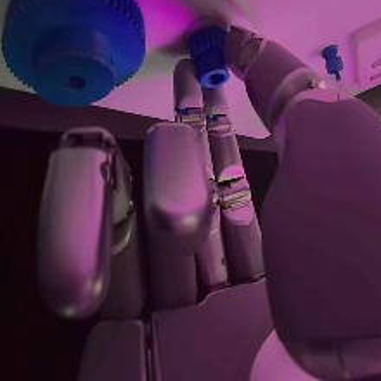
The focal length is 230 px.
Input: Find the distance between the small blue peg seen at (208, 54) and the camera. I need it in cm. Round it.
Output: 10 cm
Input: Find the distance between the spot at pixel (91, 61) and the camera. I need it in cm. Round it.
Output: 8 cm
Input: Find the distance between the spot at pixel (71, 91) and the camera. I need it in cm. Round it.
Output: 9 cm
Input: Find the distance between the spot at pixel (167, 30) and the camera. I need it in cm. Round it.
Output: 10 cm
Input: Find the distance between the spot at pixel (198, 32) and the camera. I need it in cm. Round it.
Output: 10 cm
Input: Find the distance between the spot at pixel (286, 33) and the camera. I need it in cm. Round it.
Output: 12 cm
